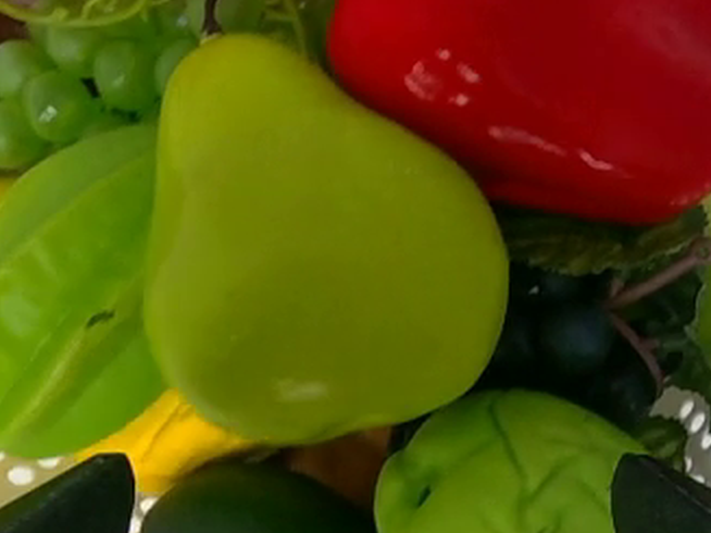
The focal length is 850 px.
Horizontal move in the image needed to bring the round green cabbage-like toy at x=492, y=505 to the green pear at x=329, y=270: left.
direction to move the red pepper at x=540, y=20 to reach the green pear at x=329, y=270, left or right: left
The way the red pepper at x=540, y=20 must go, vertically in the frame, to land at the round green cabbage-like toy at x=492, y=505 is down.
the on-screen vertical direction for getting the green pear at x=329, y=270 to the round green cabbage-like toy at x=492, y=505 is down
